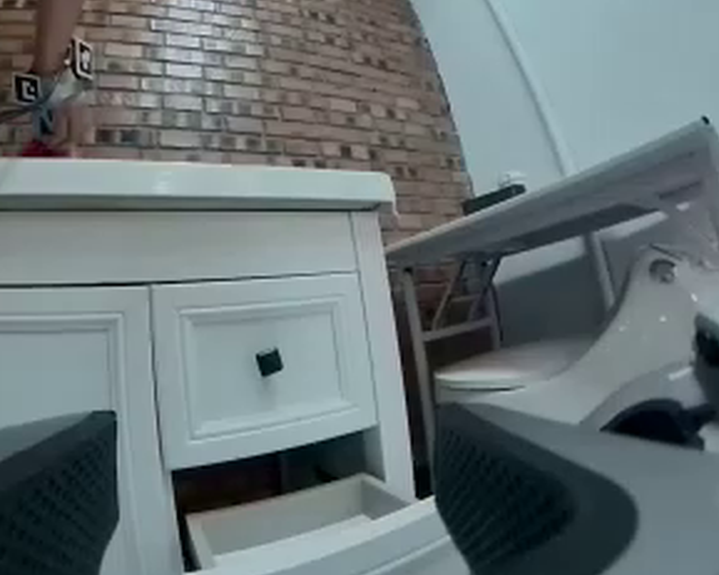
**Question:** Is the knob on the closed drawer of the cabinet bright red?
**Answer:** No, the knob on the closed drawer is black.

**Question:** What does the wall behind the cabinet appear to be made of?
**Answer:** The wall behind the cabinet appears to be made of brick.

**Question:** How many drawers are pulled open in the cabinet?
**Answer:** One drawer

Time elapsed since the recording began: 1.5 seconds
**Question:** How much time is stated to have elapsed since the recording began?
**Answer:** The stated elapsed time is 1.5 seconds.

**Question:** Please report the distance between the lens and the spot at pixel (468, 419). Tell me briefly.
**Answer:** About 0.091 metres from the camera.

